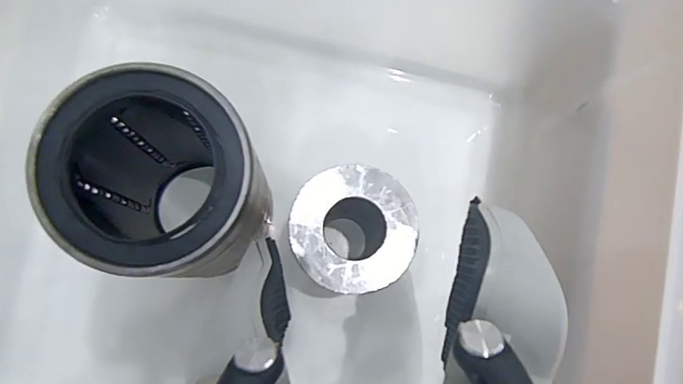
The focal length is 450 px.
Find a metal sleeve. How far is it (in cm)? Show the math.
Position in the image: (392, 255)
Edge pixels: (286, 229), (418, 229)
Apparent span = 418 − 286 = 132 px
Real span ≈ 3.8 cm
Distance = focal length × real span / apparent span = 450 × 3.8 / 132 = 13.0 cm
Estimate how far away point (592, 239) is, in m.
0.12
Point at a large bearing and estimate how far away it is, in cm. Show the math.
Position in the image: (229, 213)
Edge pixels: (26, 170), (261, 170)
Apparent span = 261 − 26 = 235 px
Real span ≈ 5.3 cm
Distance = focal length × real span / apparent span = 450 × 5.3 / 235 = 10.1 cm
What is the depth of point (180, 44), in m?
0.18
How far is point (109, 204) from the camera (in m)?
0.12
